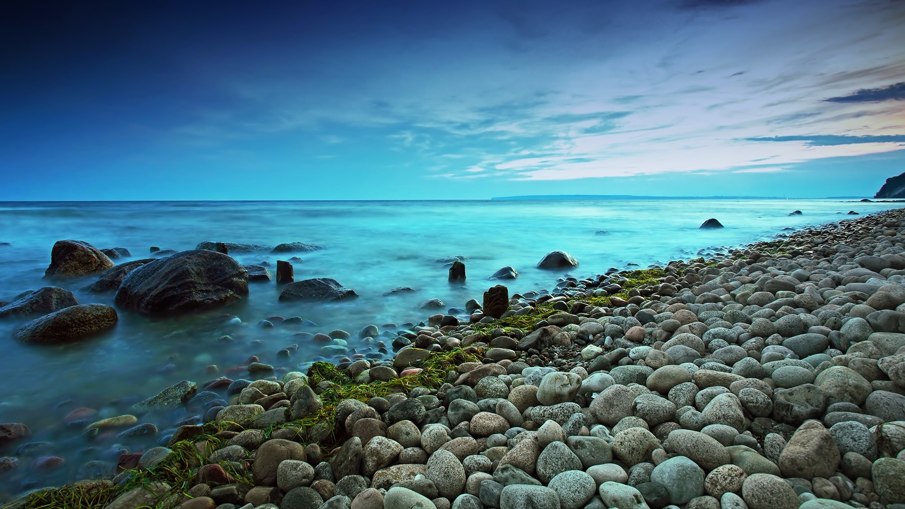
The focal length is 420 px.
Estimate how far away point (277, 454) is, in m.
1.950
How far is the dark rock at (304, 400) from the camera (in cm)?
249.2
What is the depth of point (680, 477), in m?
1.478
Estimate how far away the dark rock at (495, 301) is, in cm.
443.0
